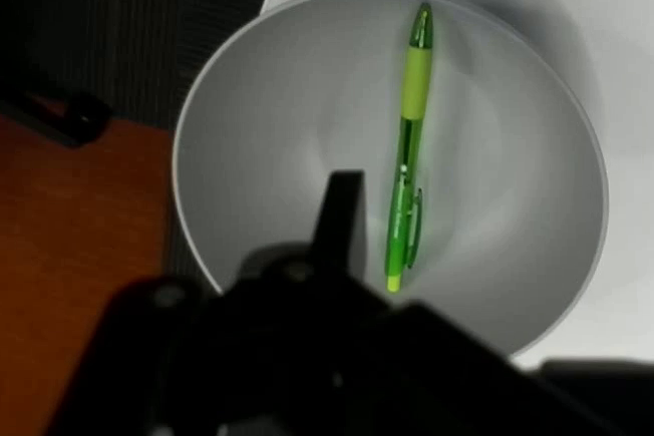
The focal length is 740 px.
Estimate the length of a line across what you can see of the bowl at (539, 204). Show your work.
Actual span ≈ 16.9 cm
Edges: (180, 110), (607, 206)
Span in pixels = √((607 − 180)² + (206 − 110)²) = 438 px
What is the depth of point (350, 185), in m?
0.147
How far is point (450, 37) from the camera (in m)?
0.322
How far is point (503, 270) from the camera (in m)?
0.335
